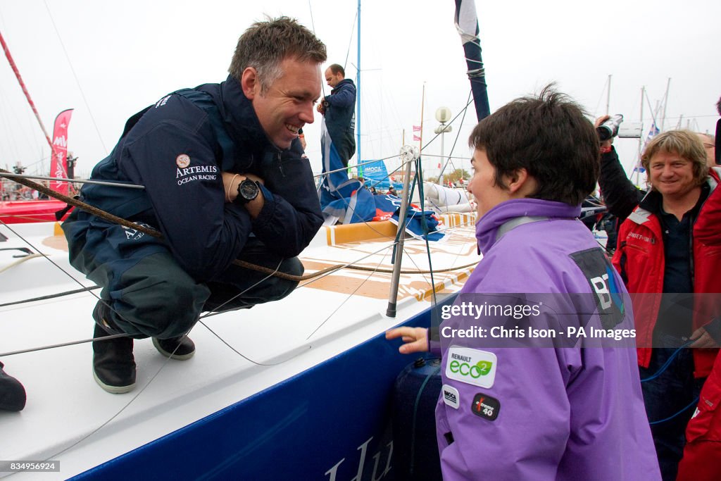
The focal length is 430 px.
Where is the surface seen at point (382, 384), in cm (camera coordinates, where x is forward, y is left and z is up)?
(193, -10, -65)

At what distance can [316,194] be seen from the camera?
61.1 inches

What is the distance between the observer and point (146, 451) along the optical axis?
1038 mm

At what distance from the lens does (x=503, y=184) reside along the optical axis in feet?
3.39

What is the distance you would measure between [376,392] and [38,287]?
186 cm

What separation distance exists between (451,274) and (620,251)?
1.12 metres

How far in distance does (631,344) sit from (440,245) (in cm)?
340

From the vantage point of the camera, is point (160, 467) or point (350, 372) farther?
point (350, 372)

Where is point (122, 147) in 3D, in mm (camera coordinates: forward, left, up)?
(1244, 690, 269)

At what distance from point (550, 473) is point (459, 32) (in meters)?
2.46

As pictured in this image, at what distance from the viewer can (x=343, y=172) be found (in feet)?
15.8

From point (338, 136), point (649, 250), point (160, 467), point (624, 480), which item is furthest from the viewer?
point (338, 136)

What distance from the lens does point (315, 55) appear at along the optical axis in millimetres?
1305

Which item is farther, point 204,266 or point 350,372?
point 350,372

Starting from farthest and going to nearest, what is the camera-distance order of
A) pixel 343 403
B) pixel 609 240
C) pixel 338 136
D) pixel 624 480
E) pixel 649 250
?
1. pixel 609 240
2. pixel 338 136
3. pixel 649 250
4. pixel 343 403
5. pixel 624 480

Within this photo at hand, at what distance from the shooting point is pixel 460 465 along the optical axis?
84 centimetres

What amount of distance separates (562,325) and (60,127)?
14989 mm

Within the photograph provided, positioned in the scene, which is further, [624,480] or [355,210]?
[355,210]

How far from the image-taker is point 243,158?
134 centimetres

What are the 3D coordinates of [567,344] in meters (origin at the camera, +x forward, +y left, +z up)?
(0.86, -0.41, -0.21)

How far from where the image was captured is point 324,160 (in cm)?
472

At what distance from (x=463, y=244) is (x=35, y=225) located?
3891 mm

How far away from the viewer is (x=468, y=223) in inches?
247
